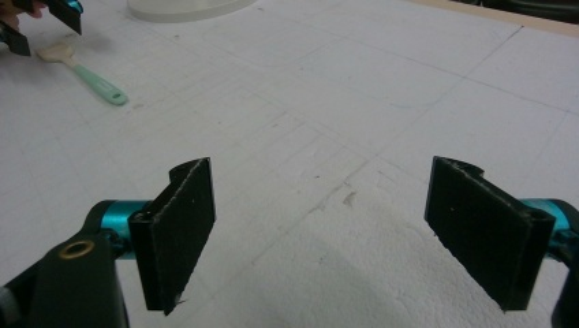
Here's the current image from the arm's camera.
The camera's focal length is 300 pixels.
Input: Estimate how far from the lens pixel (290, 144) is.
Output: 20.7cm.
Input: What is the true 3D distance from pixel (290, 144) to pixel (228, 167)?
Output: 4.5cm.
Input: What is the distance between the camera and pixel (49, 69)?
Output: 32.7cm.
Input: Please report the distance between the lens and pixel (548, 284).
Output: 12.4cm.
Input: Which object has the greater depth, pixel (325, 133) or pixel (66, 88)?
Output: Pixel (66, 88).
